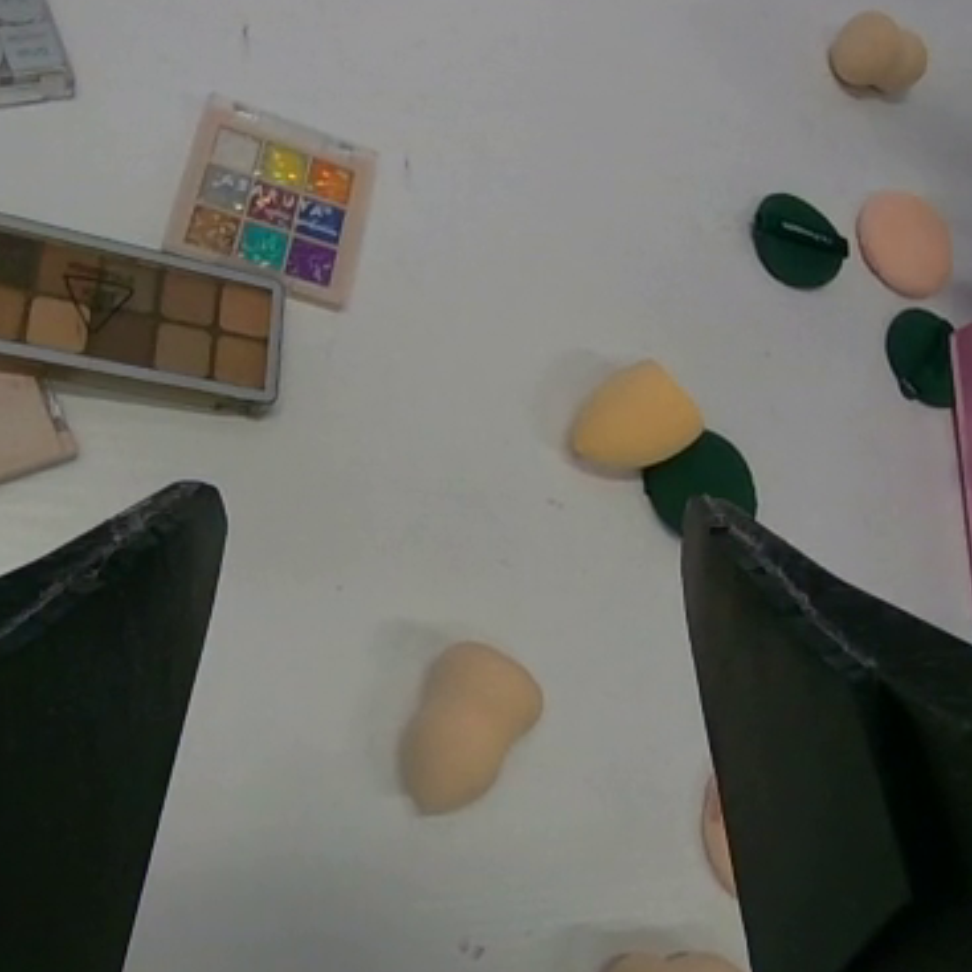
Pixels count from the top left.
<question>If I poke the green disc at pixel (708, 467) on its right side, will it slide toward the centre of the photo?</question>
<answer>yes</answer>
<question>Turned upside down by a half turn, would the image show the green disc in its right half?</question>
<answer>no</answer>
